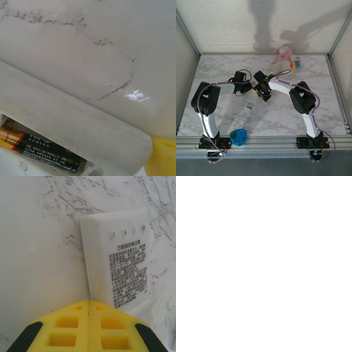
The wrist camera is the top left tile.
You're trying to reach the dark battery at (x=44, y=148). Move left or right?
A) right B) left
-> B
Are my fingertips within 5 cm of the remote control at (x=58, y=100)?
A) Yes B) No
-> A
